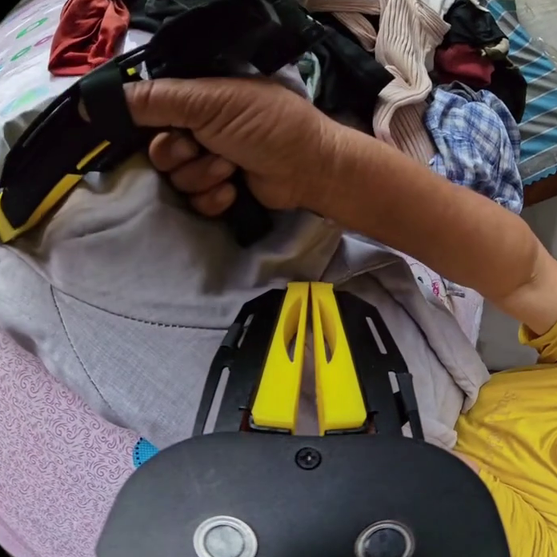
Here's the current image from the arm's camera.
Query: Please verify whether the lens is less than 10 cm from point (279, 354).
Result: yes
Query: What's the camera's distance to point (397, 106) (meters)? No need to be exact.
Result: about 0.23 m
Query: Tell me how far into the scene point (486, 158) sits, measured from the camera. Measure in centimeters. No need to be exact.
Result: about 25 cm
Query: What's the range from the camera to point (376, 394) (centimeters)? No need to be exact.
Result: about 6 cm
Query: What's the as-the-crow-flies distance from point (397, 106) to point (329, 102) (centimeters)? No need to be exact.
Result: about 10 cm
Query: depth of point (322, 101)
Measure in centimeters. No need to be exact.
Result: about 24 cm
